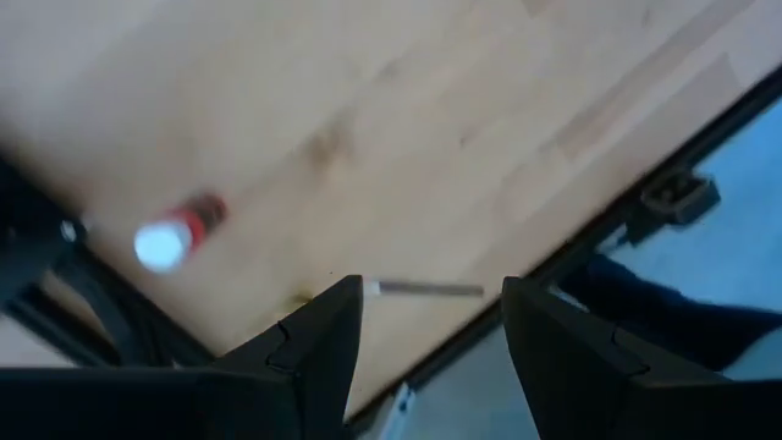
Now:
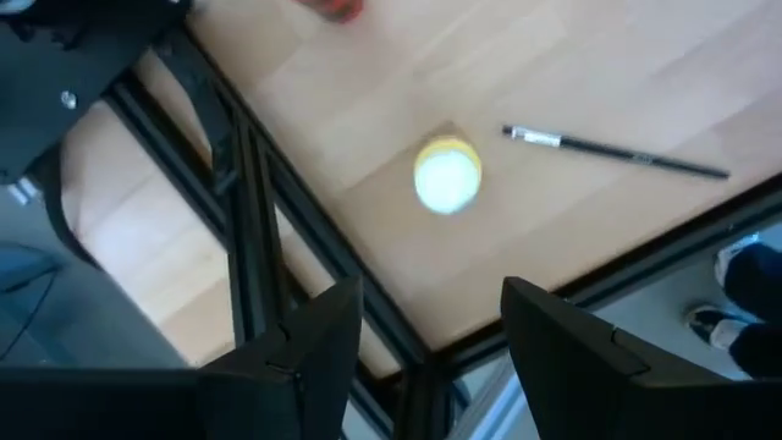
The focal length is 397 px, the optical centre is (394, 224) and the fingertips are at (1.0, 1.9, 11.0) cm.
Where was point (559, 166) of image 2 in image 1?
[384, 304]
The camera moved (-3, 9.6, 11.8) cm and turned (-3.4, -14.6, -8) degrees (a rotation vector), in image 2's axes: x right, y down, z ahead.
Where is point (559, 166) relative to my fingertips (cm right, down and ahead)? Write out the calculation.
Same point in image 1: (384, 304)
Lens distortion: small
Without the rotation = (384, 304) rotated by (3.4, 14.6, 8) degrees = (476, 286)
Disparity in y = 286 - 166 = 120 px
Pixels from centre = 286 - 224 = 62 px
Depth = (focal length * move down - pixels from centre * move ahead) / disparity = (397 * 9.6 - 62 * 11.8) / 120 = (3811.2 - 731.6) / 120 = 3079.6 / 120 = 25.7 cm
Right of the camera = (x - centre x) * depth / focal length = (559 - 394) * 25.7 / 397 = 10.7 cm
Down from the camera = (y - centre y) * depth / focal length = (166 - 224) * 25.7 / 397 = -3.8 cm
From the fingertips = (right, down, depth) - fingertips = (10.7, -3.8, 25.7) - (1.0, 1.9, 11.0) = (9.7, -5.7, 14.7) cm
Between the fingers? no
